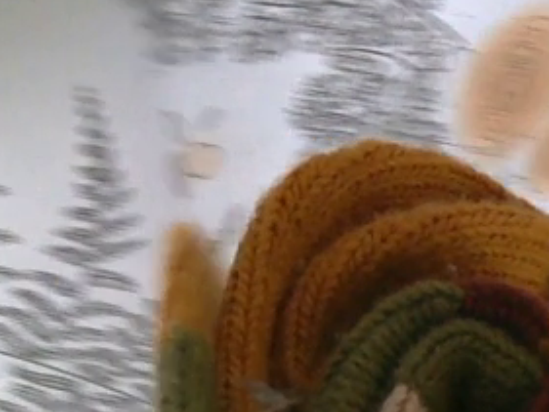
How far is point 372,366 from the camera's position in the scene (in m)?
0.07

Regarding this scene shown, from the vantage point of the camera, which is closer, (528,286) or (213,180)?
(528,286)

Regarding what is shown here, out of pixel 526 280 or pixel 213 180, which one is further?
pixel 213 180

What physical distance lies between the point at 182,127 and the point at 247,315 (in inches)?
3.09

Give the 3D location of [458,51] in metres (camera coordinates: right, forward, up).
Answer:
(0.043, 0.176, 0.036)

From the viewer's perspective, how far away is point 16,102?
12.6cm

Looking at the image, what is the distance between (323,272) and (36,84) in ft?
0.23

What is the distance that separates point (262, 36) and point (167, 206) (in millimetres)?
37

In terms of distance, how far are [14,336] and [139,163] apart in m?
0.04

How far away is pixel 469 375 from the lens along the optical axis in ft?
0.23

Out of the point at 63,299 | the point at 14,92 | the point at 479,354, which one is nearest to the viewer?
the point at 479,354

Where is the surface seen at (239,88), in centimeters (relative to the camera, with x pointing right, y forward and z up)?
(-0.6, 14.7, 2.2)

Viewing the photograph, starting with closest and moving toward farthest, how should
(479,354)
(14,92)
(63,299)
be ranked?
(479,354) → (14,92) → (63,299)

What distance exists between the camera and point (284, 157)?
16.3 cm

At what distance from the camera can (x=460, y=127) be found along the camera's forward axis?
0.627 feet

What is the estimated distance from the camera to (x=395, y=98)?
173 millimetres

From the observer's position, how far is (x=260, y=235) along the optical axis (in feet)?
0.25

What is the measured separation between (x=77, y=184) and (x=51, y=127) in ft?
0.04

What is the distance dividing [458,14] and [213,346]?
0.12m

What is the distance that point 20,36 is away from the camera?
12.1 cm

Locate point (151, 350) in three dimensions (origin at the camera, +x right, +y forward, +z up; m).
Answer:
(-0.026, 0.169, -0.032)

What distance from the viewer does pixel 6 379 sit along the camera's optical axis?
5.96 inches

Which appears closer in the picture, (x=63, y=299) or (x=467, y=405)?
(x=467, y=405)
